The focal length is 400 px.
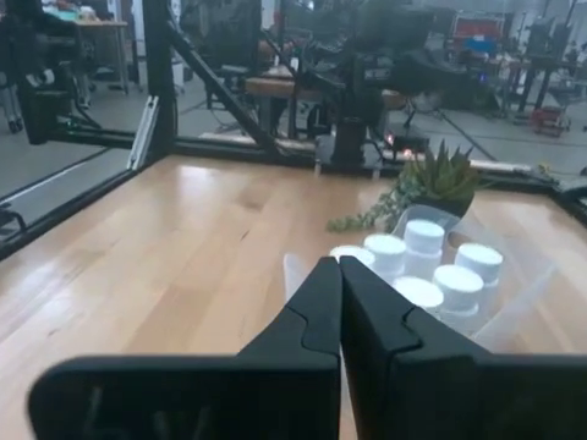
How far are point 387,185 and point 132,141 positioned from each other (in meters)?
0.492

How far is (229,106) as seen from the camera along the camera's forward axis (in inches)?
29.06

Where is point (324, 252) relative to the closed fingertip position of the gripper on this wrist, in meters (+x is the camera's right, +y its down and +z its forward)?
(0.025, 0.020, 0.363)

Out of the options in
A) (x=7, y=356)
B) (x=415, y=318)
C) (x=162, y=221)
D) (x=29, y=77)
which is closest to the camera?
(x=415, y=318)

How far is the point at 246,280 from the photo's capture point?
0.409 meters

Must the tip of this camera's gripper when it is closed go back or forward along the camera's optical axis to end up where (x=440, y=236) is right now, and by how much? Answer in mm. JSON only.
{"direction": "forward", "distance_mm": 255}

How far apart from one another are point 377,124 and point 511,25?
456.5 cm

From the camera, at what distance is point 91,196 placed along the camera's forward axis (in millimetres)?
566

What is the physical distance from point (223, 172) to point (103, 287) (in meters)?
0.366

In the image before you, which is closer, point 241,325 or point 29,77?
point 241,325

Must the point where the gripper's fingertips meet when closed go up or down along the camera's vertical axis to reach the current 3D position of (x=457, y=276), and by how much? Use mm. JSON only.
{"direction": "down", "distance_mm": 25}

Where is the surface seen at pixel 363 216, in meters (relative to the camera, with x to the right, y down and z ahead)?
(0.096, -0.004, 0.542)

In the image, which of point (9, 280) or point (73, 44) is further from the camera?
point (73, 44)

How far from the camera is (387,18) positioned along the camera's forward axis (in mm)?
565

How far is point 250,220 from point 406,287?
0.290 meters

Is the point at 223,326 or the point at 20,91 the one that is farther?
the point at 20,91

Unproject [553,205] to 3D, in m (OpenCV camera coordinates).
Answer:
(0.440, -0.024, 0.663)

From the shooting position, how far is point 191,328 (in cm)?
33.8

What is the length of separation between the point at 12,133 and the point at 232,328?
13.496 feet

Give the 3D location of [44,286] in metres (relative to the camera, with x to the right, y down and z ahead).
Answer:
(-0.236, 0.063, 0.377)

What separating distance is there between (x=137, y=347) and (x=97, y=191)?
350 mm

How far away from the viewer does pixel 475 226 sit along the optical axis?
565 millimetres

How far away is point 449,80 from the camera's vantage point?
1.671ft

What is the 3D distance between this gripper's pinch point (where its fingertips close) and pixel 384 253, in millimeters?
231

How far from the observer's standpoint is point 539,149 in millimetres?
3903

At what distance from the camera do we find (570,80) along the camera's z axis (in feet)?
13.806

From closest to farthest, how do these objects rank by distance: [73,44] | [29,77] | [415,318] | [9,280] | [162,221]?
[415,318] < [9,280] < [162,221] < [29,77] < [73,44]
